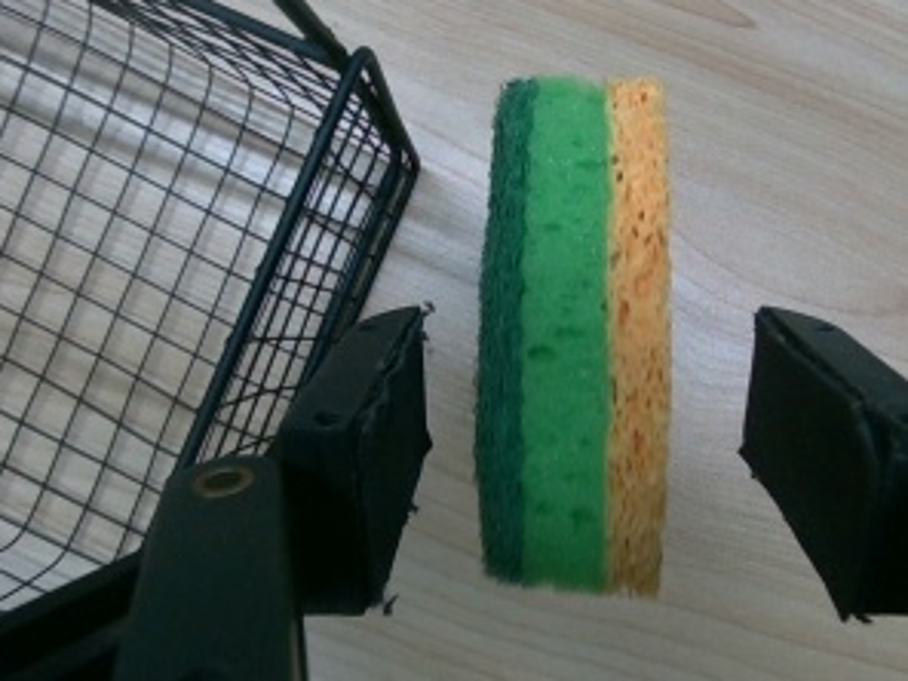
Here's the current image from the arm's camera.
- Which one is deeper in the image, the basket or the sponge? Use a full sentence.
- Of the sponge and the basket, the one with the larger depth is the basket.
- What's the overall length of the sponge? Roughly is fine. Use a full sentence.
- The estimate for the length of the sponge is 7 cm.
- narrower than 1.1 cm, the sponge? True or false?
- false
